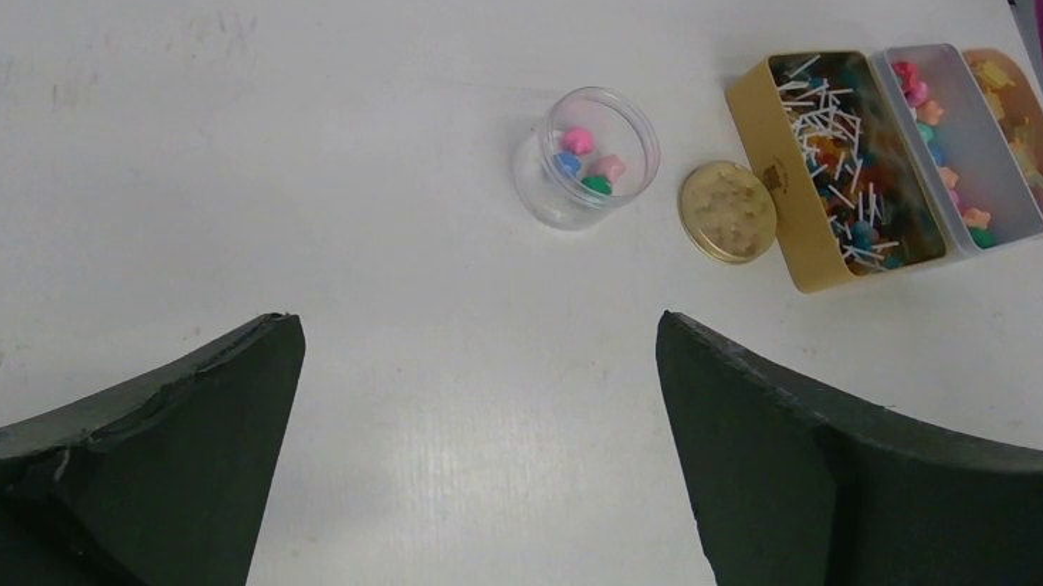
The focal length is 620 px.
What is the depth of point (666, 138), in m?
0.496
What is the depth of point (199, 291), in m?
0.364
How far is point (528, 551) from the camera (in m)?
0.374
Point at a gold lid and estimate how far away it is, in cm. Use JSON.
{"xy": [727, 206], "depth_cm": 48.1}
